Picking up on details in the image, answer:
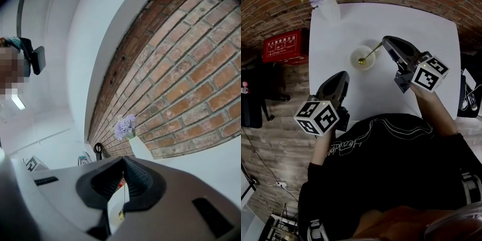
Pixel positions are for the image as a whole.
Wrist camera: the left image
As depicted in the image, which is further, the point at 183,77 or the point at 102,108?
the point at 102,108

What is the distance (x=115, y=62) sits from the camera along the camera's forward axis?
43.1 cm

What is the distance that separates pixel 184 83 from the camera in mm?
207

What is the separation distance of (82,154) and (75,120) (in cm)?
110.5

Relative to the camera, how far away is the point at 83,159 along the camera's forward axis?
5.419ft

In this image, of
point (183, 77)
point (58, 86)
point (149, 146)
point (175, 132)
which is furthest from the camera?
point (58, 86)

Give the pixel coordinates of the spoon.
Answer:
(122, 198)

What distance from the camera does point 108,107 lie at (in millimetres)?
673

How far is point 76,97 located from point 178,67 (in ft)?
3.894

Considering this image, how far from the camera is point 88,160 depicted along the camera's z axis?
1665 millimetres

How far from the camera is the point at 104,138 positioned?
103.0 centimetres

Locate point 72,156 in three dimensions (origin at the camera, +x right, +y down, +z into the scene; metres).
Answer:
(-1.542, 1.154, 1.998)

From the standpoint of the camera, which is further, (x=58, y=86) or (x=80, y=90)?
(x=58, y=86)

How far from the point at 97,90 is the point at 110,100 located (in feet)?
0.498

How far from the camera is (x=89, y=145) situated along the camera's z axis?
7.765ft

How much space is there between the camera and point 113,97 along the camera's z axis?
0.572m

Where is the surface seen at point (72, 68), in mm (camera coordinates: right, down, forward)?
(-677, -739, 805)

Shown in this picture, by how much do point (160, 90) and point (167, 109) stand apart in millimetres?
91
